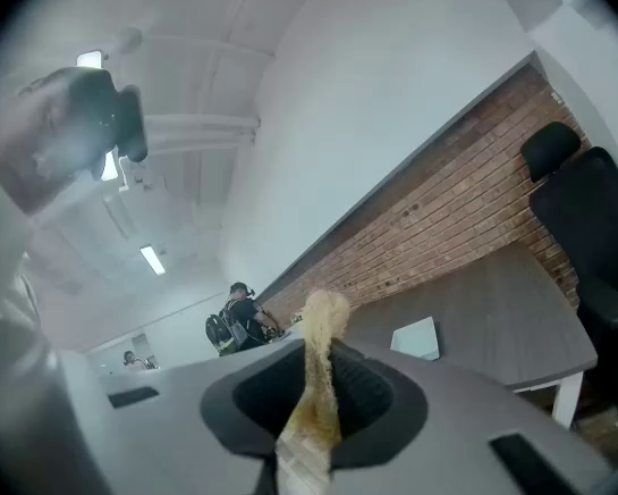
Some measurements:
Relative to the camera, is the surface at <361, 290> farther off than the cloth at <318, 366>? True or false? True
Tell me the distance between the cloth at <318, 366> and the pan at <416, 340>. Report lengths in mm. Approx. 598 millimetres
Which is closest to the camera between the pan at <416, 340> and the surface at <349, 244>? The pan at <416, 340>
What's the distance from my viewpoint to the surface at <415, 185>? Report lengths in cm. Approx. 86.2 centimetres
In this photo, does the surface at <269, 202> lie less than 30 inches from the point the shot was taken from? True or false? False
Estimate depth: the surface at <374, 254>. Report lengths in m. Approx. 1.184 metres
